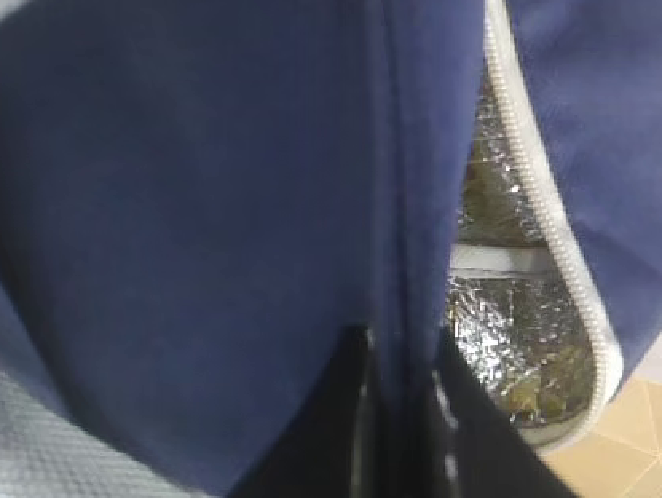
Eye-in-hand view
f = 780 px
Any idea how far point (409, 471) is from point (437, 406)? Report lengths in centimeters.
1.1 cm
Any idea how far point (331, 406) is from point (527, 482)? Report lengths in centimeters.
2.5 cm
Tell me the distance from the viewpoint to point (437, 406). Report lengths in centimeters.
9.4 cm, roughly.
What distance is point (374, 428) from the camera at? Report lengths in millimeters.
Its depth is about 97 mm.
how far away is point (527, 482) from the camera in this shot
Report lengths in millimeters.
I'd say 79 mm.
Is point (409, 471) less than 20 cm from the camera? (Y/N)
Y
